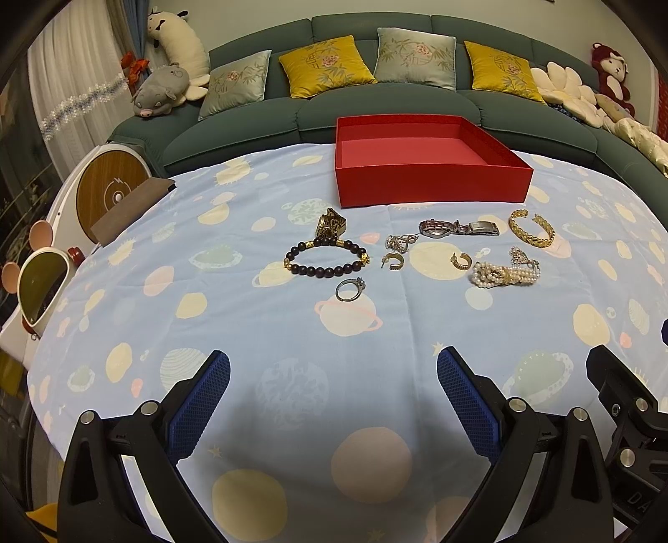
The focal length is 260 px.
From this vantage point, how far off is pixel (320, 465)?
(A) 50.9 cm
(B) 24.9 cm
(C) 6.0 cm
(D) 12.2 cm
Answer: (D)
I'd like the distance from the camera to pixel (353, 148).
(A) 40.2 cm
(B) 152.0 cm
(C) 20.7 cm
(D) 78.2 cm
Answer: (A)
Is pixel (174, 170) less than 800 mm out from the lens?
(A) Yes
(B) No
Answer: (B)
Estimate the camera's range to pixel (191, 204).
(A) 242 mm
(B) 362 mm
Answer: (B)
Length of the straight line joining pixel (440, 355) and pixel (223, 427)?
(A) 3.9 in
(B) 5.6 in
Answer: (B)
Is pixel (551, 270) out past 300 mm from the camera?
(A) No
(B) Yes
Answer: (A)
